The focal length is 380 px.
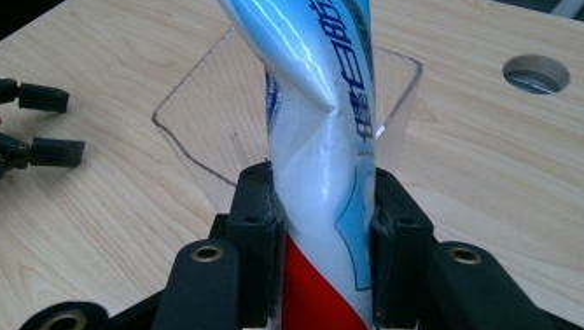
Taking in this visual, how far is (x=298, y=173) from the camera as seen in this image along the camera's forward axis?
82 millimetres

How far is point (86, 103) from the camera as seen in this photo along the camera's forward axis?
378mm

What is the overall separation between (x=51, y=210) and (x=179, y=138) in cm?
16.8

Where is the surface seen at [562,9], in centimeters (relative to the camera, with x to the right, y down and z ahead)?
(89.7, -51.6, 130.4)

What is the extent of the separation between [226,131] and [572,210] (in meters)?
0.23

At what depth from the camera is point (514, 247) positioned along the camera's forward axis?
0.24 meters

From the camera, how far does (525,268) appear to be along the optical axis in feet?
0.75

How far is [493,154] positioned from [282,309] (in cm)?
25.1

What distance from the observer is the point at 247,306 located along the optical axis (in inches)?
3.23

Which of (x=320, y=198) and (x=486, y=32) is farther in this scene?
(x=486, y=32)

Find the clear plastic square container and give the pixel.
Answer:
(193, 121)

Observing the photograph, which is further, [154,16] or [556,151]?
[154,16]

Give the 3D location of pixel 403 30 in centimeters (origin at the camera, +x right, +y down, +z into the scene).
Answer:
(10.8, -13.1, 38.0)

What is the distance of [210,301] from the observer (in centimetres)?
6.0

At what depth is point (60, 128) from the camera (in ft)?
1.19

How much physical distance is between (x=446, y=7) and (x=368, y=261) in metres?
0.39

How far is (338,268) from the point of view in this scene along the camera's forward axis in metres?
0.08

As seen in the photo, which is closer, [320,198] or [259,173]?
[320,198]
